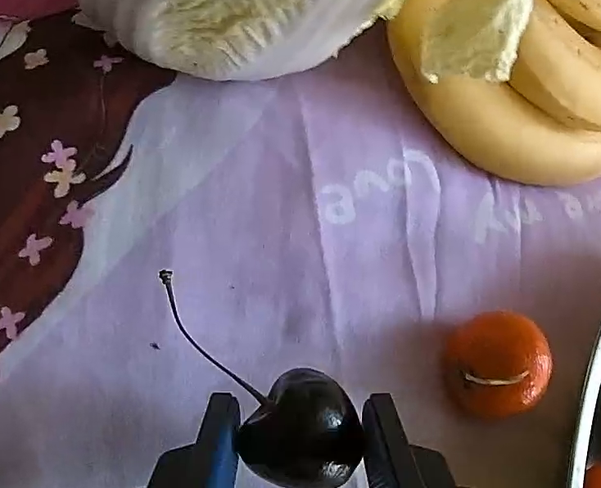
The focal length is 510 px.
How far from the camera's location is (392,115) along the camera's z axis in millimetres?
196

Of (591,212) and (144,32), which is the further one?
(591,212)

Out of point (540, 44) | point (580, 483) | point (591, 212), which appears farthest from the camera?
point (591, 212)

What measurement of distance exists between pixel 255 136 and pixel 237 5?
5.6 centimetres

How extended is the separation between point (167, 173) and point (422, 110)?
0.102m

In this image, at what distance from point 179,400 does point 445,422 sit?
91mm

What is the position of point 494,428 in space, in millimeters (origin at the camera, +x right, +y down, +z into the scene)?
(72, 67, 167)

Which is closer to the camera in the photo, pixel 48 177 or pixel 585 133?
pixel 48 177

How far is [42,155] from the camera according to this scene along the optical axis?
0.152 metres

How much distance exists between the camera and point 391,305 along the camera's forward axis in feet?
0.559

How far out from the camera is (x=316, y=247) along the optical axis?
0.168m

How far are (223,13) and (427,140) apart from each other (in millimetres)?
103

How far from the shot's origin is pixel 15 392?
126mm

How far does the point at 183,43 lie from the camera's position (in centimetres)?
14.9

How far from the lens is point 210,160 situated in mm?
168

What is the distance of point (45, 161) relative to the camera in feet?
0.498

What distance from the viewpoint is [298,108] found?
184 mm

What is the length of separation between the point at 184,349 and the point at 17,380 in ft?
0.173

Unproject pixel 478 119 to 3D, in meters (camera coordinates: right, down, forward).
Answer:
(0.069, -0.049, 0.184)

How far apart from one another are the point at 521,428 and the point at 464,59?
0.135 m

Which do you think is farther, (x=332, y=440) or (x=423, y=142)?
(x=423, y=142)

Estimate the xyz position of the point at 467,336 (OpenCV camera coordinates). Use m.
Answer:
(0.055, 0.030, 0.158)

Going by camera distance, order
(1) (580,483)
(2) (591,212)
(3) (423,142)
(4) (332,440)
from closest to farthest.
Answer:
(4) (332,440) < (1) (580,483) < (3) (423,142) < (2) (591,212)
